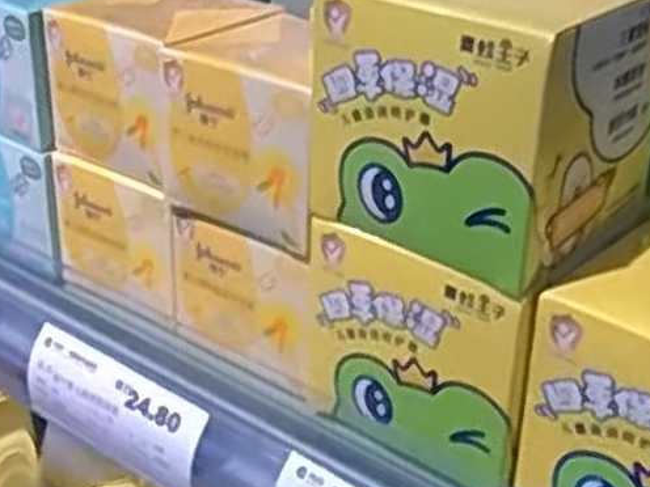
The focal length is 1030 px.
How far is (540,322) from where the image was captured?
27.8 centimetres

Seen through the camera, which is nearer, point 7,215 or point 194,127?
point 194,127

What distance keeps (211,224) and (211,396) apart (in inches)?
2.55

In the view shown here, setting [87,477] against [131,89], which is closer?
[131,89]

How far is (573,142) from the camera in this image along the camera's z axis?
26.4 cm

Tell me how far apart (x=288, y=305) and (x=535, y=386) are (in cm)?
9.0

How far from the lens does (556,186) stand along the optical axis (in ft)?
0.867

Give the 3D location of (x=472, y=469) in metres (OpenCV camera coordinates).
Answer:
(0.044, 0.067, 0.307)

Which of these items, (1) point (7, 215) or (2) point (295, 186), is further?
(1) point (7, 215)

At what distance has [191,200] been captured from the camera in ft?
1.137

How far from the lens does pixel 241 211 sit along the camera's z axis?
1.091 feet

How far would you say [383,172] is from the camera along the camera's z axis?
0.287 meters

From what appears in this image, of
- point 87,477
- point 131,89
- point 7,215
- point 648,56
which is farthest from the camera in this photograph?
point 87,477

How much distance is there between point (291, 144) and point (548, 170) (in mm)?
84

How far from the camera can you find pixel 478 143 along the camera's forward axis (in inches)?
10.39

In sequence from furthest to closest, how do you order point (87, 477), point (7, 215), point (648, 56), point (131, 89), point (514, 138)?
1. point (87, 477)
2. point (7, 215)
3. point (131, 89)
4. point (648, 56)
5. point (514, 138)

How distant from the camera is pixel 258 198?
324mm

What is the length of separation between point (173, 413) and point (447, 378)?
0.112 m

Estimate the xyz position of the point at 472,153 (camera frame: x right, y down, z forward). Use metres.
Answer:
(0.038, -0.023, 0.266)

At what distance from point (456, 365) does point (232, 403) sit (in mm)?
99

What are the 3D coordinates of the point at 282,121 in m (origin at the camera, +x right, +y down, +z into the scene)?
(-0.013, -0.037, 0.309)

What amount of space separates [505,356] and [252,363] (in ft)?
0.337

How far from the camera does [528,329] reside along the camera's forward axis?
27.9 centimetres
